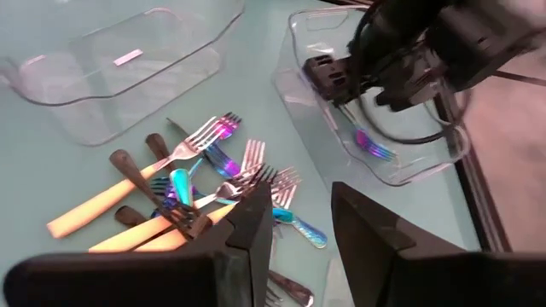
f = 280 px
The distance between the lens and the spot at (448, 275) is 4.3 centimetres.
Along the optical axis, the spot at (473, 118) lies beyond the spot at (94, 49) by 154.7 centimetres.
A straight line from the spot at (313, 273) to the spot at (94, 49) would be 40.6 centimetres long.
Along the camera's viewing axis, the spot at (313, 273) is 33.2 centimetres out.
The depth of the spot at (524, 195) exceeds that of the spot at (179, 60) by 135.5 centimetres.
